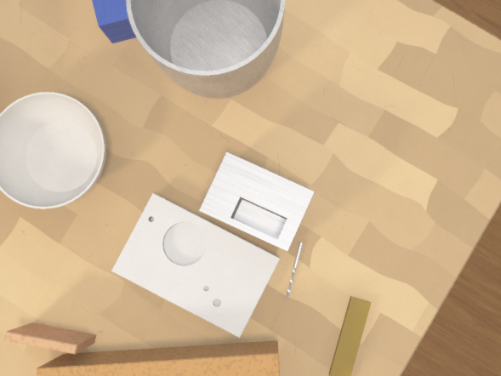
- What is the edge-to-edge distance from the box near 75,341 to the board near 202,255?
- about 2 inches
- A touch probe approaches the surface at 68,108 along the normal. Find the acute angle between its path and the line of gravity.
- about 61 degrees
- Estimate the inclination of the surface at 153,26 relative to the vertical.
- about 7 degrees
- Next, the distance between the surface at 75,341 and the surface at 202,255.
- about 5 inches
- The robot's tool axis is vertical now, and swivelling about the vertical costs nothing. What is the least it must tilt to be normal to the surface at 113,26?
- about 89 degrees
